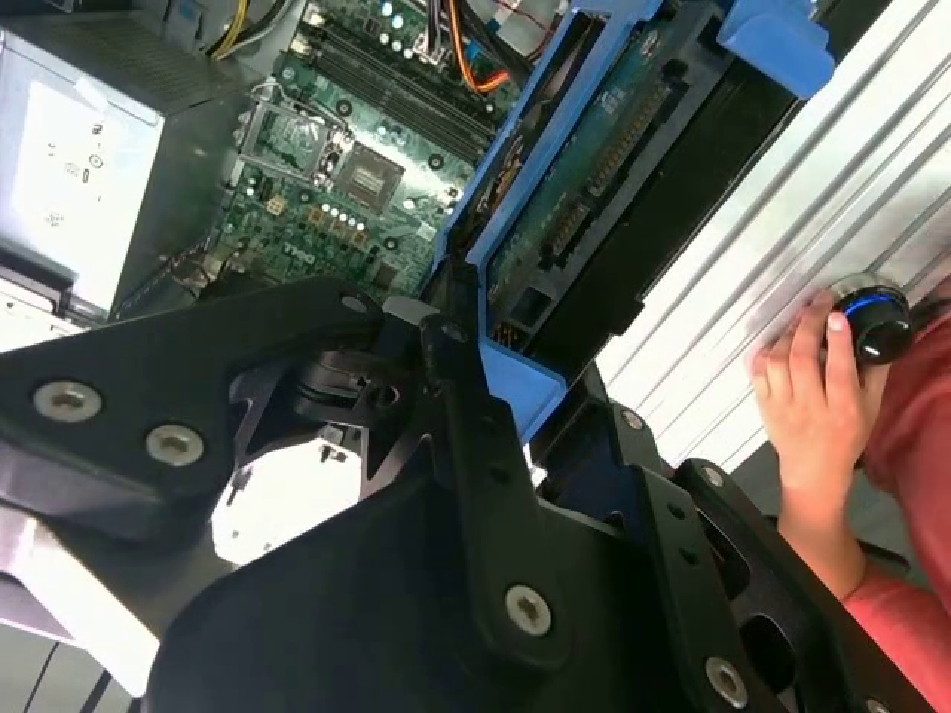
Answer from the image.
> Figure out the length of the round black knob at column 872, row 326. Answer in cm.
roughly 7.5 cm
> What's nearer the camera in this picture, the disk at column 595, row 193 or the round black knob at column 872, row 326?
the disk
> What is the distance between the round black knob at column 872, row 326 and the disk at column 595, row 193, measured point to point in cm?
roughly 44.8 cm
